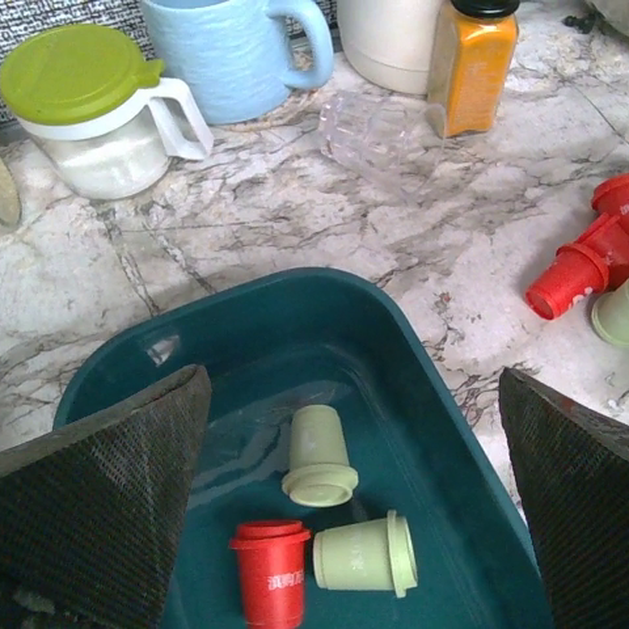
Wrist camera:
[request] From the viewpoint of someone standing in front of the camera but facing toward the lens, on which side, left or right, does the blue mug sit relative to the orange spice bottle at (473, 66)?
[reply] right
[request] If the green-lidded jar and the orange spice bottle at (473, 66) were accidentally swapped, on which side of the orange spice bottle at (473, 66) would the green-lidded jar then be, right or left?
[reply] right
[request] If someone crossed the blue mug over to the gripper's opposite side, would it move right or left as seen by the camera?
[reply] right
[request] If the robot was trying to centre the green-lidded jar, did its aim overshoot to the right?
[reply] yes
